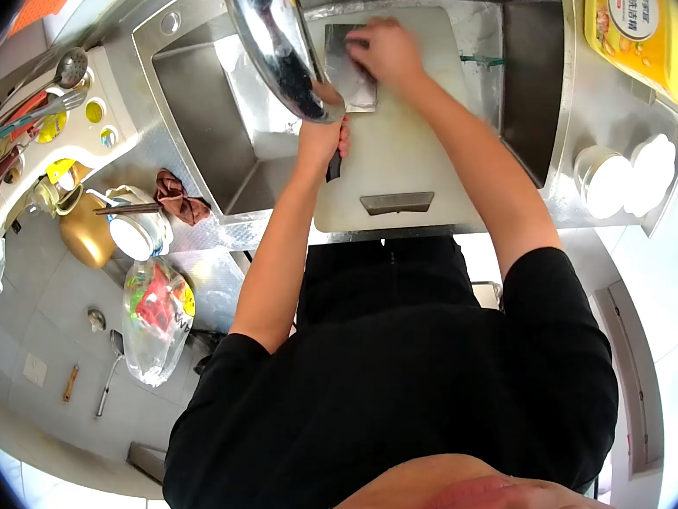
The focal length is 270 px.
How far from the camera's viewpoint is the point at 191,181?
0.455 metres

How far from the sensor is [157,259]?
62.7 cm

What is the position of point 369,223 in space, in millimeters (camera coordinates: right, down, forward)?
(52, -54, 457)

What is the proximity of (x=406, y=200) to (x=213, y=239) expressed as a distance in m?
0.434

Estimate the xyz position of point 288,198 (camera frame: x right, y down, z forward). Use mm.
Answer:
(-69, -76, 359)

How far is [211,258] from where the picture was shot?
0.628m

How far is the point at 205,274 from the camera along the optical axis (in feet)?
2.265

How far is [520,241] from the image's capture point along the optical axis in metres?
0.259

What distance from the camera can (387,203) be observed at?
1.456 feet

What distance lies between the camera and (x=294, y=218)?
36.5 centimetres

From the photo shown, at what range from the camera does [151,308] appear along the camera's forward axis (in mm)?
583

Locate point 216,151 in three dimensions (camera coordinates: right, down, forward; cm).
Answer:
(-25.3, -20.9, 48.0)

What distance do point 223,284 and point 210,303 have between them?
0.513 feet

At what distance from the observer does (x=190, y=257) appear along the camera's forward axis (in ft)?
2.138
